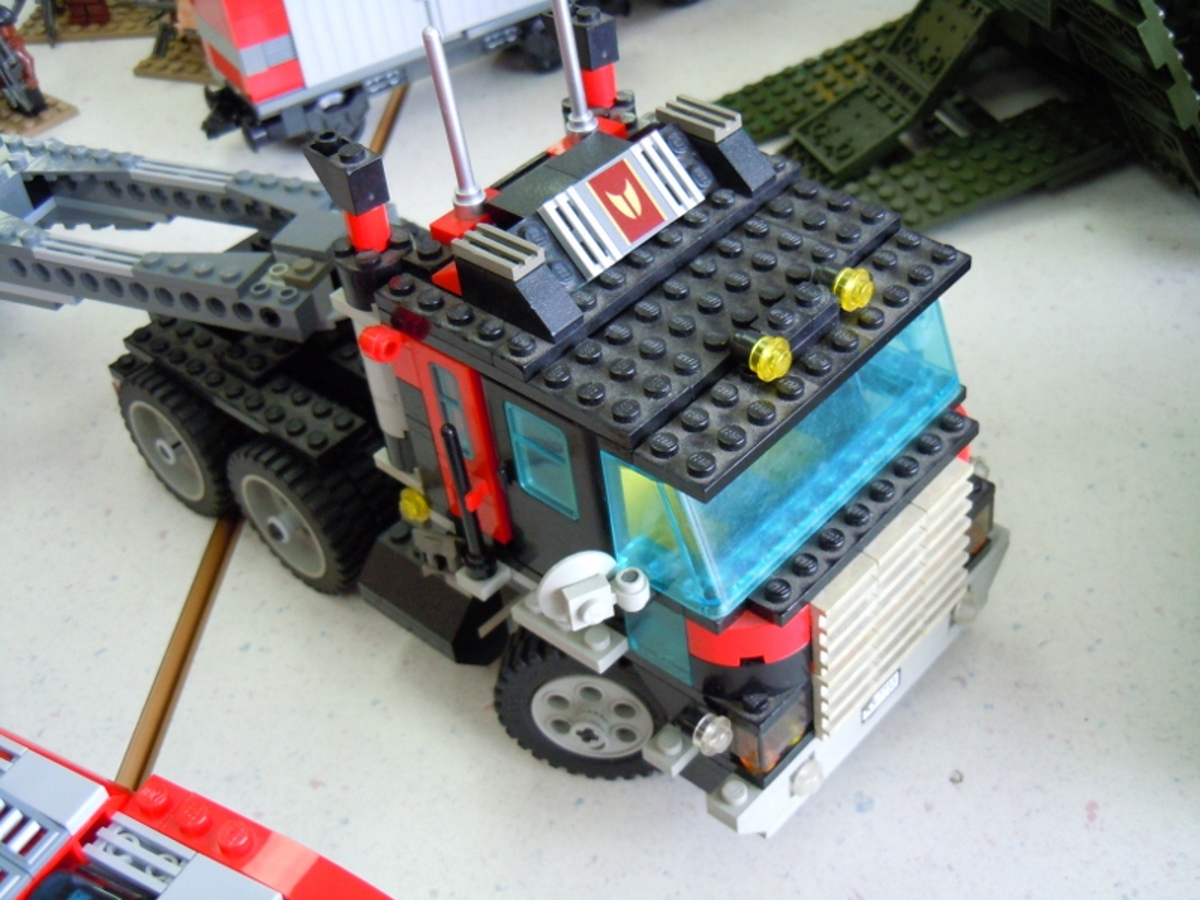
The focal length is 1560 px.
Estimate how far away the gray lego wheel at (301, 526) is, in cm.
37.8
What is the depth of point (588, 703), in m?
0.317
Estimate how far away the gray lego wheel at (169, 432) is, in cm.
40.5
